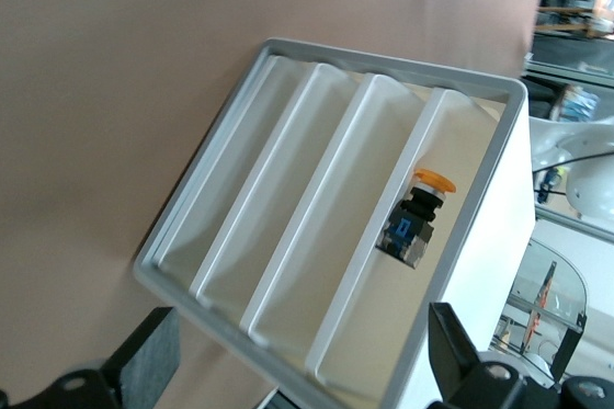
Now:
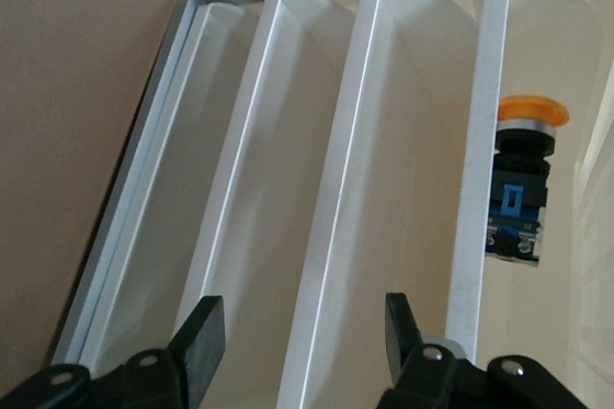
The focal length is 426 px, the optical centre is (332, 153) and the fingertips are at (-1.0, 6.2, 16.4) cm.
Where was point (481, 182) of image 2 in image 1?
[382, 213]
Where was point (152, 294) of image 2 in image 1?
[207, 219]
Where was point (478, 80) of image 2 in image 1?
[402, 157]
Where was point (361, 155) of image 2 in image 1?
[343, 167]
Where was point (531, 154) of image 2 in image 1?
[424, 205]
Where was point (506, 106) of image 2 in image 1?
[419, 175]
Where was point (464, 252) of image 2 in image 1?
[361, 246]
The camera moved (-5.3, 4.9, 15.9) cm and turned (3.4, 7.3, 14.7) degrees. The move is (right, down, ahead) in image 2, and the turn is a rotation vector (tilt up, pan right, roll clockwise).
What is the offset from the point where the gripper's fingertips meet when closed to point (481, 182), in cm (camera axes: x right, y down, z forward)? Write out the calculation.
In image 1: (382, 213)
Lens distortion: small
With the camera's turn undone = (382, 213) rotated by (-3.4, -7.3, -14.7) degrees = (345, 230)
Parallax in x = 345 − 481 = -136 px
Pixels from centre = 345 − 332 = 13 px
Depth = (focal length × move right − pixels from centre × move ahead) / parallax = (426 × (-5.3) − 13 × 15.9) / (-136) = (-2257.8 − 206.7) / (-136) = -2464.5 / (-136) = 18.1 cm
Right of the camera = (x − centre x) × depth / focal length = (481 − 332) × 18.1 / 426 = 6.3 cm
Down from the camera = (y − centre y) × depth / focal length = (182 − 153) × 18.1 / 426 = 1.2 cm
Offset = (right, down, depth) − fingertips = (6.3, 1.2, 18.1) − (-1.0, 6.2, 16.4) = (7.3, -5.0, 1.7) cm
Between the fingers? no
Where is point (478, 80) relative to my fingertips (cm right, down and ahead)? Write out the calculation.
In image 1: (402, 157)
Lens distortion: small
With the camera's turn undone = (402, 157) rotated by (-3.4, -7.3, -14.7) degrees = (350, 171)
Parallax in x = 350 − 478 = -128 px
Pixels from centre = 350 − 332 = 18 px
Depth = (focal length × move right − pixels from centre × move ahead) / parallax = (426 × (-5.3) − 18 × 15.9) / (-128) = (-2257.8 − 286.2) / (-128) = -2544 / (-128) = 19.9 cm
Right of the camera = (x − centre x) × depth / focal length = (478 − 332) × 19.9 / 426 = 6.8 cm
Down from the camera = (y − centre y) × depth / focal length = (80 − 153) × 19.9 / 426 = -3.4 cm
Offset = (right, down, depth) − fingertips = (6.8, -3.4, 19.9) − (-1.0, 6.2, 16.4) = (7.8, -9.6, 3.5) cm
Between the fingers? no
